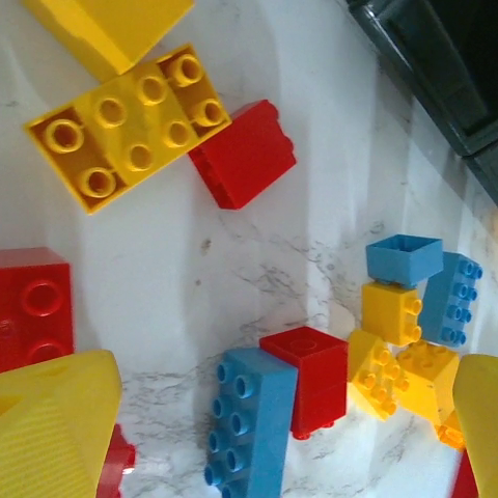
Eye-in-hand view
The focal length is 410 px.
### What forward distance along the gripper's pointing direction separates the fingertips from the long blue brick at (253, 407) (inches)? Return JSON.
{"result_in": 1.8}

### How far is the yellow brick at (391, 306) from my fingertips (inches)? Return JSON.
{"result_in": 5.8}

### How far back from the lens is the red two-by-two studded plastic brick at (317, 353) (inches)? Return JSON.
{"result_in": 7.3}

